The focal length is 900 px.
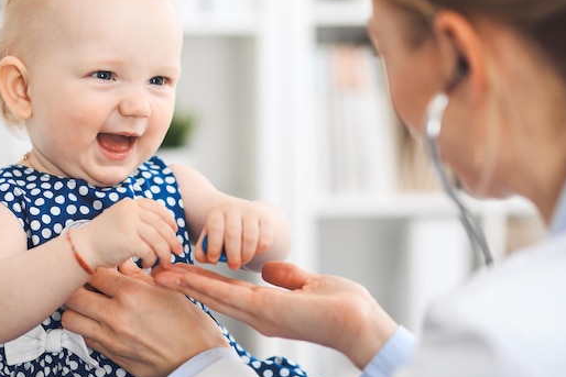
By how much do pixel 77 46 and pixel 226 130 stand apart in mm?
1939

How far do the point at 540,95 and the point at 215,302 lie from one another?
1.40ft

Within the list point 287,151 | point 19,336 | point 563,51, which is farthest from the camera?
point 287,151

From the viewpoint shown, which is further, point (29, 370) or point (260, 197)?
point (260, 197)

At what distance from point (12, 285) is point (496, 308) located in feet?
1.77

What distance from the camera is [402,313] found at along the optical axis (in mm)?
2941

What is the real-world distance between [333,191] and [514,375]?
7.13 feet

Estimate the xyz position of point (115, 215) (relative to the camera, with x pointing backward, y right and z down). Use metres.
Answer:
(-0.95, -0.18, 0.03)

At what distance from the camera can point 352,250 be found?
3124 millimetres

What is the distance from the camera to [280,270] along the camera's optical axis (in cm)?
107

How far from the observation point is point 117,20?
106 cm

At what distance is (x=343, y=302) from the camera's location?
0.95m

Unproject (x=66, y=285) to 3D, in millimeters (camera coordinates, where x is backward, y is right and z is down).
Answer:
(-955, -230, 103)

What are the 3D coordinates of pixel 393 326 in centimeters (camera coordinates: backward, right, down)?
(-97, 12, 15)

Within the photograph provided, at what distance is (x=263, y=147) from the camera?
8.82 feet

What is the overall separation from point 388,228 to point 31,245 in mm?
2183

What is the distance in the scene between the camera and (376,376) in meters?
0.92

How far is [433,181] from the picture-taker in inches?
111

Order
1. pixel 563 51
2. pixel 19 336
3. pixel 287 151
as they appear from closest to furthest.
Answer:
pixel 563 51
pixel 19 336
pixel 287 151

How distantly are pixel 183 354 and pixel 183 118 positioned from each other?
1754 millimetres

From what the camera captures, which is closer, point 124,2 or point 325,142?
point 124,2

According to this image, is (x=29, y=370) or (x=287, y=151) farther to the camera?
(x=287, y=151)

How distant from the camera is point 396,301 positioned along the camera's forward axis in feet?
9.95
